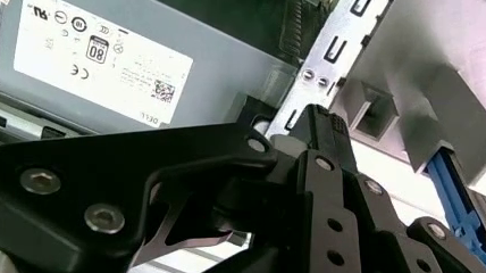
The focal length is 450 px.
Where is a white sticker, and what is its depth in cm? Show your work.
Location: (72, 49)
Edge pixels: (20, 26), (179, 95)
Apparent size = √((179 − 20)² + (95 − 26)²) = 173 px
True size ≈ 7.7 cm
Depth = focal length × true size ÷ apparent size = 450 × 7.7 ÷ 173 = 20.0 cm
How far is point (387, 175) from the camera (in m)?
0.427
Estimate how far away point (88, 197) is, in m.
0.076
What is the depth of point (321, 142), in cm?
13.9
